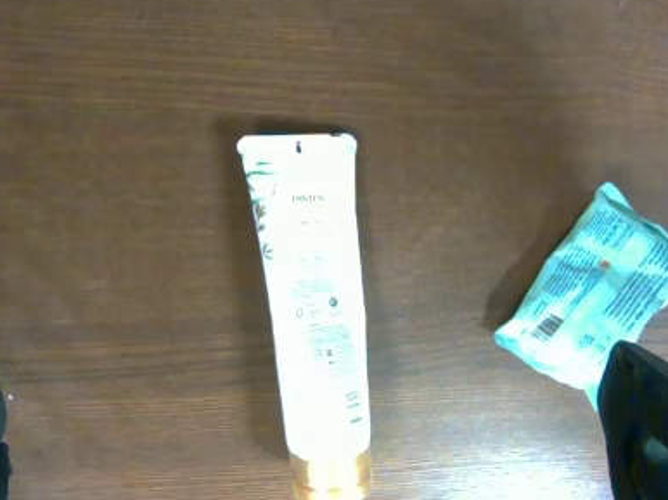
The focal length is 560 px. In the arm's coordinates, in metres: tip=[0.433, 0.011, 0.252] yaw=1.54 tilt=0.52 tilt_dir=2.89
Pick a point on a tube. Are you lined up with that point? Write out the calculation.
Tube: at (300, 165)
Going straight down, the gripper lands at: (235, 264)
Offset right in the image: about 0.037 m
Offset up in the image: about 0.061 m
Image right, in the arm's axes = (cos(yaw), sin(yaw)) = (cos(1.54), sin(1.54)) = (0.031, 1.000)
Image up, in the arm's axes = (-sin(yaw), cos(yaw)) = (-1.000, 0.031)
Move = offset right * image right + offset up * image up = 0.037 * (0.031, 1.000) + 0.061 * (-1.000, 0.031) = (-0.060, 0.039) m
New position = tip + move = (0.433, 0.011) + (-0.060, 0.039) = (0.373, 0.050) m
Length of the move = sqrt((-0.060)^2 + 0.039^2) = 0.072 m
Lined up (within 0.02 m)? 0.072 >= 0.02, so no
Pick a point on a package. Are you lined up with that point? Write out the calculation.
Package: at (620, 267)
Going straight down, the gripper lands at: (235, 264)
Offset right in the image: about 0.242 m
Offset up in the image: about -0.001 m
Image right, in the arm's axes = (cos(yaw), sin(yaw)) = (cos(1.54), sin(1.54)) = (0.031, 1.000)
Image up, in the arm's axes = (-sin(yaw), cos(yaw)) = (-1.000, 0.031)
Move = offset right * image right + offset up * image up = 0.242 * (0.031, 1.000) + (-0.001) * (-1.000, 0.031) = (0.009, 0.242) m
New position = tip + move = (0.433, 0.011) + (0.009, 0.242) = (0.442, 0.253) m
Length of the move = sqrt(0.009^2 + 0.242^2) = 0.242 m
Lined up (within 0.02 m)? 0.242 >= 0.02, so no
